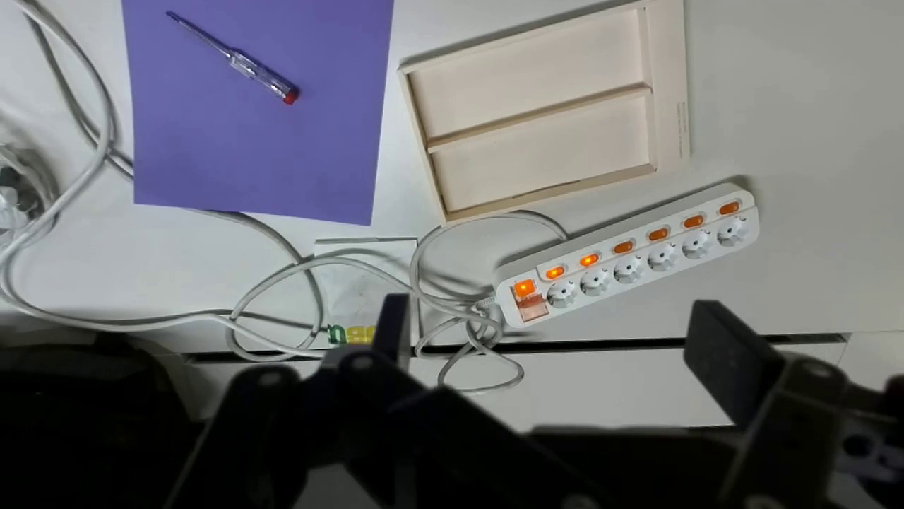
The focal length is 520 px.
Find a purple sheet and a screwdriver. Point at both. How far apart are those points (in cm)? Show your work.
Purple sheet: pixel (261, 159), depth ≈ 57.7 cm
Screwdriver: pixel (244, 64), depth ≈ 52.5 cm
Offset across the image ≈ 8.6 cm
Depth offset = 57.7 - 52.5 = 5.2 cm
Straight-line distance = sqrt(offset across the image^2 + depth offset^2) = sqrt(8.6^2 + 5.2^2) = 10.0 cm
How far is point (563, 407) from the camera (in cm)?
77.0
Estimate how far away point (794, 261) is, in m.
0.676
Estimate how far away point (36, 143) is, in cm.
55.5
